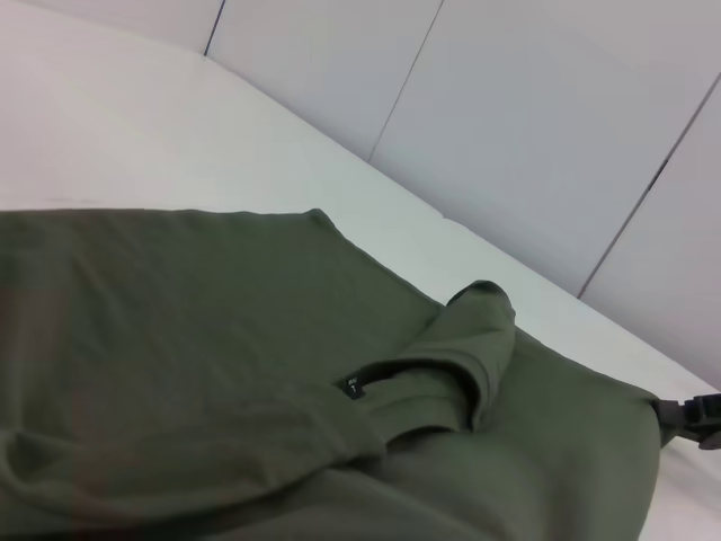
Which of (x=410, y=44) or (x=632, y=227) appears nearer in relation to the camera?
(x=632, y=227)

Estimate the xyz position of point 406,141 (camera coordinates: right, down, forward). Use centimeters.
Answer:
(8.3, -21.0, 107.4)

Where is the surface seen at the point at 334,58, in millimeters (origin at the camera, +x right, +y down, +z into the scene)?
(-31, -357, 1132)

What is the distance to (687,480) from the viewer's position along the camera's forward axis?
1.774ft

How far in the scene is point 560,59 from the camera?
939 millimetres

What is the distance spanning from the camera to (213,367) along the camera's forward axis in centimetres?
38.5

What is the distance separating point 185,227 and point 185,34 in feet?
2.63

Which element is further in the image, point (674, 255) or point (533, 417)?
point (674, 255)

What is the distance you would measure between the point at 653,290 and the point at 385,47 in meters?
0.54

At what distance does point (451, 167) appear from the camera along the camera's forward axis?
1.04 m

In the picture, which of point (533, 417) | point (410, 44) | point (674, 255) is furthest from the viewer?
point (410, 44)

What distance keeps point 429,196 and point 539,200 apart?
0.17 meters

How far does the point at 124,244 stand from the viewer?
0.46 m

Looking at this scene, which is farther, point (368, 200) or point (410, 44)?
point (410, 44)

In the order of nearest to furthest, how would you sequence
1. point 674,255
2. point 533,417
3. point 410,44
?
1. point 533,417
2. point 674,255
3. point 410,44

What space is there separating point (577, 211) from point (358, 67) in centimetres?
42.2

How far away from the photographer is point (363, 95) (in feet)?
3.64

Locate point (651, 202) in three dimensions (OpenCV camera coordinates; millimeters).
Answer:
(383, -94, 889)

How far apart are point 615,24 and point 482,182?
0.871ft

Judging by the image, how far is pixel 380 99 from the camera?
1094 millimetres

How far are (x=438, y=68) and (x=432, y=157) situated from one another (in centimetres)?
13.2

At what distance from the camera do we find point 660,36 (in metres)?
0.87

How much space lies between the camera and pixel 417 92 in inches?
41.63
